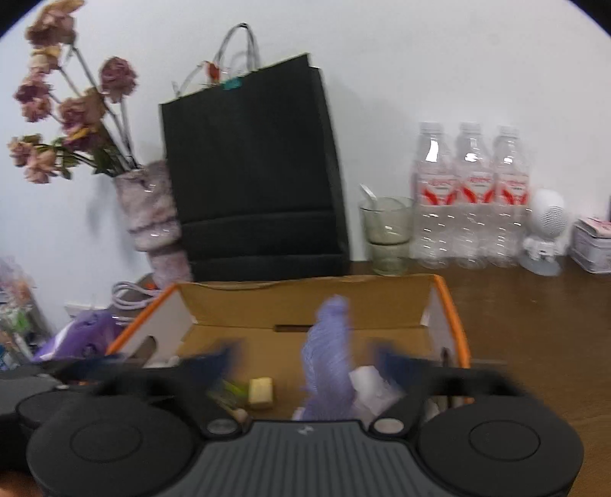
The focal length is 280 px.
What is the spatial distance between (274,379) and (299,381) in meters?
0.027

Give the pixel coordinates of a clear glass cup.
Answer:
(388,235)

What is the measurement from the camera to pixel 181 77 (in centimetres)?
40.0

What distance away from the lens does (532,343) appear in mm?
245

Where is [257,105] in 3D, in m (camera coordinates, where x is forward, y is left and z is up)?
(0.316, 0.064, 0.218)

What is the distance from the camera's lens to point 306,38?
13.14 inches

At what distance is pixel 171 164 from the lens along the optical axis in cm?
37.5

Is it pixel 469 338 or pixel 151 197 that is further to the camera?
pixel 151 197

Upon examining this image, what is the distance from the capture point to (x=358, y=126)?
0.396 m

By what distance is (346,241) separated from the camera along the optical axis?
406mm

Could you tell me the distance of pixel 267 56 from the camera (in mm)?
362

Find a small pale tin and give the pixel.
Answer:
(594, 245)

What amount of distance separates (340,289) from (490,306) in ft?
0.691

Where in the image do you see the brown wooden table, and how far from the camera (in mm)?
(535, 306), 295 mm

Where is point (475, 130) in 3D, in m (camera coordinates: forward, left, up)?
(0.320, -0.244, 0.210)

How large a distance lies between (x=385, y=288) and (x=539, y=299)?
249 millimetres

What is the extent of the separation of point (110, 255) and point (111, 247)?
33mm

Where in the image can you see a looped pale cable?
[128, 294]

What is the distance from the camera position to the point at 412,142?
1.269 ft

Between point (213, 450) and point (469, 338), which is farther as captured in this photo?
point (469, 338)
